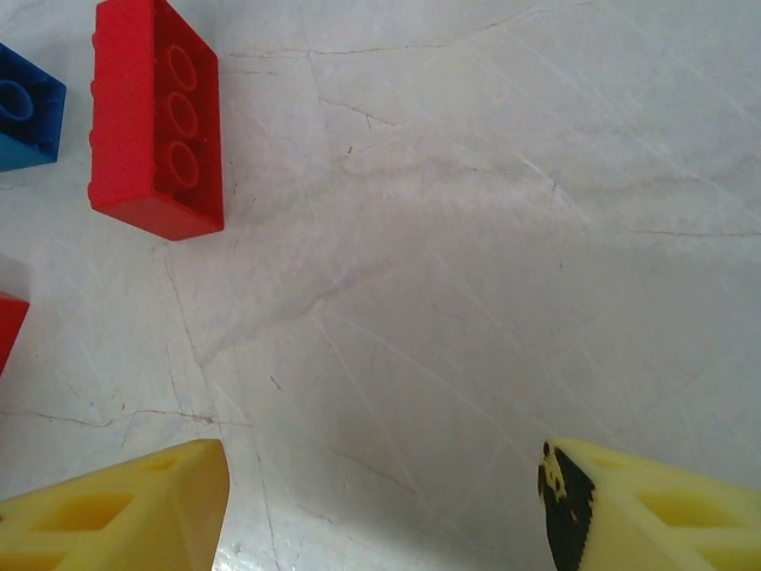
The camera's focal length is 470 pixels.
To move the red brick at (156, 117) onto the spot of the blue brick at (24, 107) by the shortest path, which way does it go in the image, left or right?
left

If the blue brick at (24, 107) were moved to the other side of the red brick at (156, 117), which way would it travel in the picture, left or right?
right

